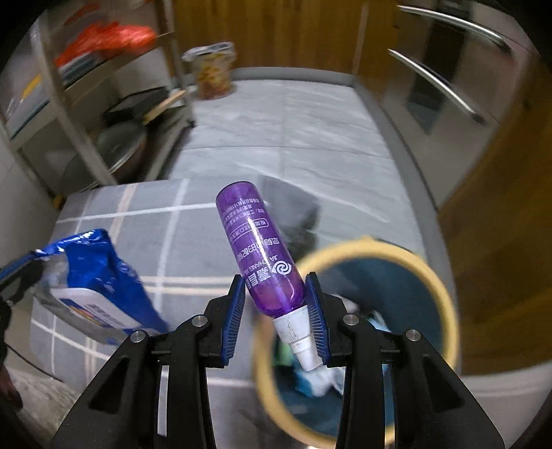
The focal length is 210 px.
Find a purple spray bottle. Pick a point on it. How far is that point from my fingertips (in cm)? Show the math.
Where the fingertips would meet: pixel (278, 287), depth ≈ 12.9 cm
Purple spray bottle: pixel (271, 275), depth ≈ 11.3 cm
Forward = object depth - fingertip depth = 11.3 - 12.9 = -1.6 cm
Right of the fingertips ≈ -0.4 cm
Down from the fingertips ≈ -1.1 cm
Straight-line distance = √(forward² + right² + down²) = √((-1.6)² + (-0.4)² + (-1.1)²) = 2.0 cm
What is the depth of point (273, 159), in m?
0.703
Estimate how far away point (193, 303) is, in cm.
23.9
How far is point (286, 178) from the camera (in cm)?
65.8
